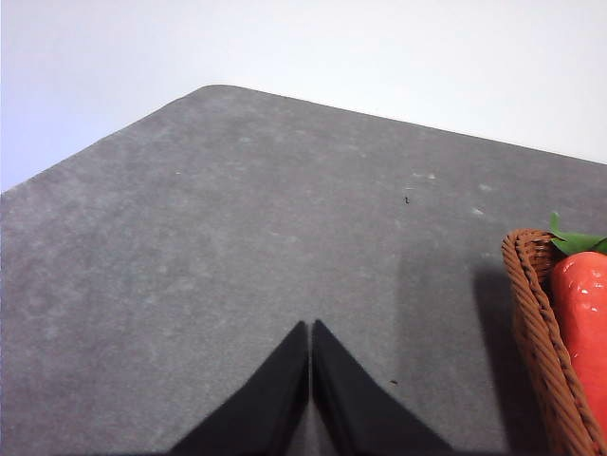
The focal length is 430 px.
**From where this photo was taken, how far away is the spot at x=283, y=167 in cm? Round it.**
51cm

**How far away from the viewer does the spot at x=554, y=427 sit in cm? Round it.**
21cm

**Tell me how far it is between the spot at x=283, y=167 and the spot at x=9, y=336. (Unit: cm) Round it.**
32cm

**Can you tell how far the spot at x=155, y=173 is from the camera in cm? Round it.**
45cm

